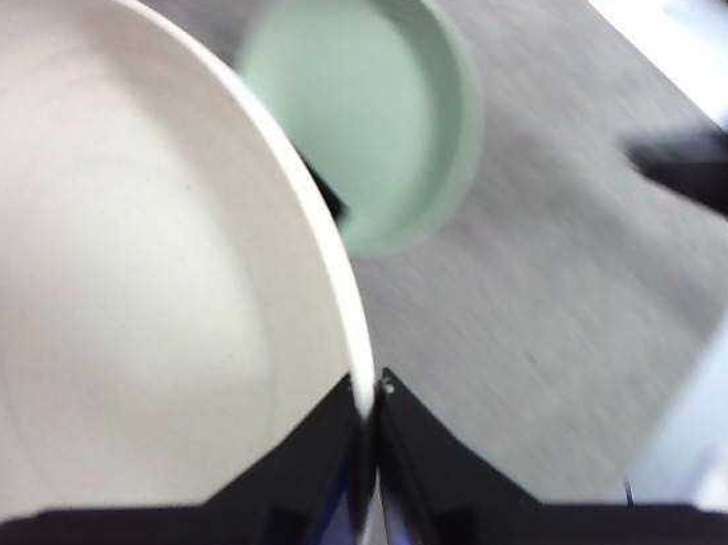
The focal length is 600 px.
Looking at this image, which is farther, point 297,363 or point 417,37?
point 417,37

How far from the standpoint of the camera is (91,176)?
17.4cm

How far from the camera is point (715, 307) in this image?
625 mm

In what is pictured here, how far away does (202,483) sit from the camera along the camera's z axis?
0.573 feet

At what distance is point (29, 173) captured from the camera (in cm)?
18.1

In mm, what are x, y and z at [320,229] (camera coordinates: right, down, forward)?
(-9, -8, 118)

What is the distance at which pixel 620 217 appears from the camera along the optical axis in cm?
64.4

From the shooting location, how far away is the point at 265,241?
15.1cm

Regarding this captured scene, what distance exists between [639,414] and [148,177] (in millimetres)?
490

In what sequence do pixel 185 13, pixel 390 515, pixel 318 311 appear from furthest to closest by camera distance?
pixel 185 13 → pixel 318 311 → pixel 390 515

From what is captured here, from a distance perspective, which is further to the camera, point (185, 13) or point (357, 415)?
point (185, 13)

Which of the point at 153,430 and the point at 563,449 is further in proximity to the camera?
the point at 563,449

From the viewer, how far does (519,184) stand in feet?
2.023

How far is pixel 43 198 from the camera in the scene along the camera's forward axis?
18.2 cm

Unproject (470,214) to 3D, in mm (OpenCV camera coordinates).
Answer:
(101, -55, 574)

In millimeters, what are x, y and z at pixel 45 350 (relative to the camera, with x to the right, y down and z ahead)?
(-100, 24, 192)

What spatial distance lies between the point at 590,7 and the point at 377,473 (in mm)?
879

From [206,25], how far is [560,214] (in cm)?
39.3

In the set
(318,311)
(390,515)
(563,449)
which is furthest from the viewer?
(563,449)

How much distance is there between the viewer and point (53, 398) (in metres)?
0.193

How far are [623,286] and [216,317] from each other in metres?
0.522

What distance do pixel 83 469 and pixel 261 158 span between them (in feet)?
0.395

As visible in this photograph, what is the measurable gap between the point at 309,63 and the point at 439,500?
40.9cm
